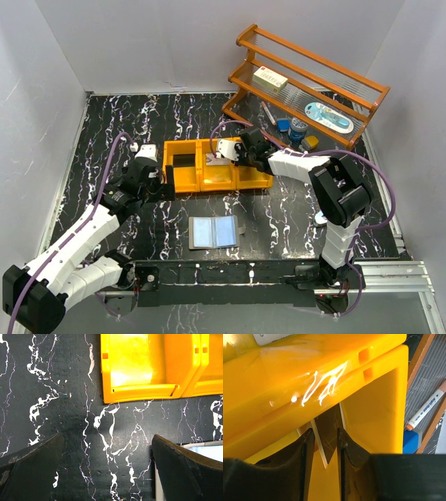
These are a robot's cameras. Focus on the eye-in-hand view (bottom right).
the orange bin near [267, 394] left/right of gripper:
left
